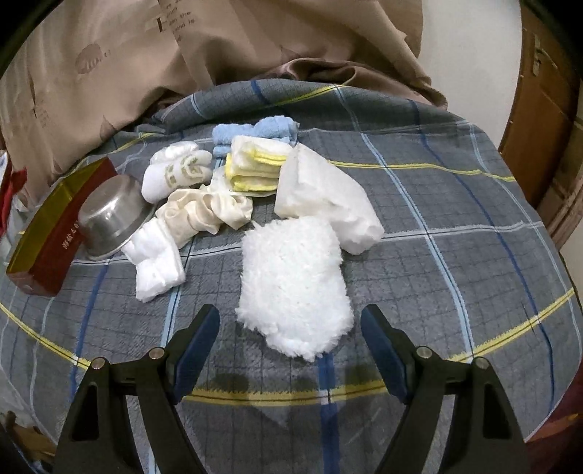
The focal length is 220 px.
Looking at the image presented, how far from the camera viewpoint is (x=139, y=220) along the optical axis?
0.204m

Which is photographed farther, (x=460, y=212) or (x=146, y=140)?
(x=146, y=140)

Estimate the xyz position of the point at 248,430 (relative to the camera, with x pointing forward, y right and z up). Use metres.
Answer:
(0.092, -0.023, -0.100)

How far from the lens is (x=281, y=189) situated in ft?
0.466

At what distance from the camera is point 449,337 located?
0.114m

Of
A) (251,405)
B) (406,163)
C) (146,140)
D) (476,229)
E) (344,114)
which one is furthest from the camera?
(146,140)

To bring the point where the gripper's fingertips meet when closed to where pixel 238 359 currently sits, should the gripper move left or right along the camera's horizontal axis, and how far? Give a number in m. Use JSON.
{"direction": "left", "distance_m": 0.032}

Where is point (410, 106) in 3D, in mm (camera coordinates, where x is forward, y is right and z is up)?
(248, 178, 209)

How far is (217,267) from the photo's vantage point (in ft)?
0.536

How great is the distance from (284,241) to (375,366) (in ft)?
0.294

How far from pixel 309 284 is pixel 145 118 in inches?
20.18

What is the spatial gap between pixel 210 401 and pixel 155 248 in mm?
117

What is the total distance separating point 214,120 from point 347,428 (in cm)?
42.6

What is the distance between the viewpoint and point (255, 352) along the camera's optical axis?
12.3cm

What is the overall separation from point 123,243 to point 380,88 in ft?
1.443

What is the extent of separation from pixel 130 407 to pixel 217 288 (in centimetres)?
11.4

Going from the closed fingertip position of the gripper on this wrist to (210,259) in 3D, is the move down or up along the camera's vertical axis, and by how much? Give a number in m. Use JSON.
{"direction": "up", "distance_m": 0.027}

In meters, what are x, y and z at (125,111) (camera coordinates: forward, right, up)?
(0.323, -0.360, 0.300)

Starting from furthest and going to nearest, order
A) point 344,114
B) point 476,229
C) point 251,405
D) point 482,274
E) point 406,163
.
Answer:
point 344,114, point 406,163, point 476,229, point 482,274, point 251,405

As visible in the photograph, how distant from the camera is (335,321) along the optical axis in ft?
0.350

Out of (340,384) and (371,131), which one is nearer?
(340,384)

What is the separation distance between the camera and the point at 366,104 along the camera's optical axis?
264 millimetres

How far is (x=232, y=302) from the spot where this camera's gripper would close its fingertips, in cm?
4.3

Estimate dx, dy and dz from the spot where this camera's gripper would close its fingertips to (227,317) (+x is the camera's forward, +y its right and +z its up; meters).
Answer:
(0.008, -0.042, -0.009)

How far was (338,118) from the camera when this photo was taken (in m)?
0.302

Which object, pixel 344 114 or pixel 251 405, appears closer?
pixel 251 405

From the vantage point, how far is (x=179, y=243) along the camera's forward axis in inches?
6.90
